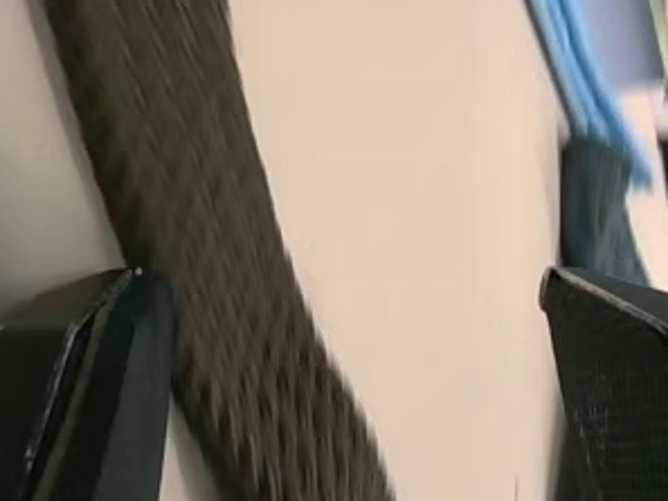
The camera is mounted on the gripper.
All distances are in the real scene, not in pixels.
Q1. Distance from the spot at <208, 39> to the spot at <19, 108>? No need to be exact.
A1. Around 3 cm.

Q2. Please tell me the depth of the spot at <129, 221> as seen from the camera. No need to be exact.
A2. Estimated at 10 cm.

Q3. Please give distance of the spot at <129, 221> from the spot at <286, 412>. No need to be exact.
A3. 3 cm or so.

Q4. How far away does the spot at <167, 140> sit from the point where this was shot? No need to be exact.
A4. That's 10 cm.

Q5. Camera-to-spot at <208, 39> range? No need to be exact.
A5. Somewhere near 11 cm.

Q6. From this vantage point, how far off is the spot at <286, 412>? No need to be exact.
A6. The spot at <286, 412> sits about 11 cm away.

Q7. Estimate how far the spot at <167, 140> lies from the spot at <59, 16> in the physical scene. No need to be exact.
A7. Somewhere around 2 cm.

